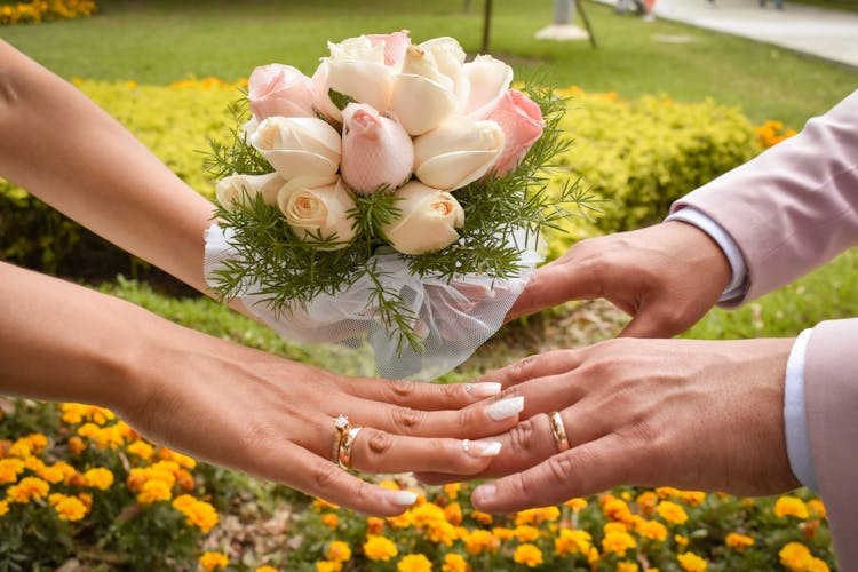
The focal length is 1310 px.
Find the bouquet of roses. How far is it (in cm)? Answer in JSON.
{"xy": [387, 199], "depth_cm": 71.2}
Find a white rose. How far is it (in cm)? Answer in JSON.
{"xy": [457, 152], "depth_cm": 70.6}
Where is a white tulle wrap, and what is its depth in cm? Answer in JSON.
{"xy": [366, 336], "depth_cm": 80.3}
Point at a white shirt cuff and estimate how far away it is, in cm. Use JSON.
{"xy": [797, 414], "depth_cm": 70.8}
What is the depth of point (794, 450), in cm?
70.8
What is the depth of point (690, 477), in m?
0.727
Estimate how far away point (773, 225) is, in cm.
90.3
